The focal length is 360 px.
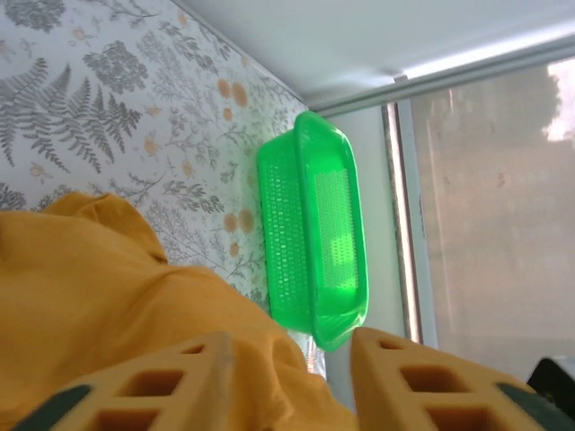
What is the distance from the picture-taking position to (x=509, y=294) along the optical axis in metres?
0.684

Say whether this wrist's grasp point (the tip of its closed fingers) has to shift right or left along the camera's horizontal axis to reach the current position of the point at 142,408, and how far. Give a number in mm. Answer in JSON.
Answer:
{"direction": "left", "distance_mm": 26}

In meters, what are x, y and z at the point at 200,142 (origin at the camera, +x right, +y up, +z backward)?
(-0.110, 0.098, -0.470)

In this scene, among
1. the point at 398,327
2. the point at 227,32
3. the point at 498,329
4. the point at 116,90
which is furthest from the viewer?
the point at 398,327

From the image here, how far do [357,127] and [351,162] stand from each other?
0.196 meters

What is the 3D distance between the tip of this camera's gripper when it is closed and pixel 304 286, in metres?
0.424

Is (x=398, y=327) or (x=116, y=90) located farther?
(x=398, y=327)

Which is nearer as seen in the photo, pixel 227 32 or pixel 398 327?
pixel 227 32

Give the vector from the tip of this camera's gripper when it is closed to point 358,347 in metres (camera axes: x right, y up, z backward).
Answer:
(0.016, 0.004, 0.010)

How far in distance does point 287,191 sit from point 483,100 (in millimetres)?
494

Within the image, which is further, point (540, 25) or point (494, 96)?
point (494, 96)

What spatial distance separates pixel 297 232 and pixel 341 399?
560mm

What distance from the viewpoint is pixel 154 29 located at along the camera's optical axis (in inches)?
16.47

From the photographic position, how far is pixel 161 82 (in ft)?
1.371

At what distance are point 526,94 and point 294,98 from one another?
0.458 m

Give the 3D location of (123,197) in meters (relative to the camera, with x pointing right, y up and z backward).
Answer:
(-0.163, 0.019, -0.358)

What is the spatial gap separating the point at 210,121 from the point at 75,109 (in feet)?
0.639

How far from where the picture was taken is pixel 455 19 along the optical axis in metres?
0.597

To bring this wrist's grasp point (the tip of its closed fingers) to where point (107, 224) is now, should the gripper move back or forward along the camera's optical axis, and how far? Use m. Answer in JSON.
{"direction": "forward", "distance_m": 0.215}

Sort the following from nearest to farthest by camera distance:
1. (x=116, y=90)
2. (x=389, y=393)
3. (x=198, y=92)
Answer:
1. (x=389, y=393)
2. (x=116, y=90)
3. (x=198, y=92)

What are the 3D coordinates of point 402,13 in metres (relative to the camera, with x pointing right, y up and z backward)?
(0.195, 0.331, -0.574)

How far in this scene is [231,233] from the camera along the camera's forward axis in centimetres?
50.7

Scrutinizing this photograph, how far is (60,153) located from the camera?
0.306 meters

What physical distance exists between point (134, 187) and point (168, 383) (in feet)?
1.091

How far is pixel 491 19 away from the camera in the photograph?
23.82 inches

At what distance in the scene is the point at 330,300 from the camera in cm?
71.7

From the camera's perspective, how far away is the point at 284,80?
2.487 feet
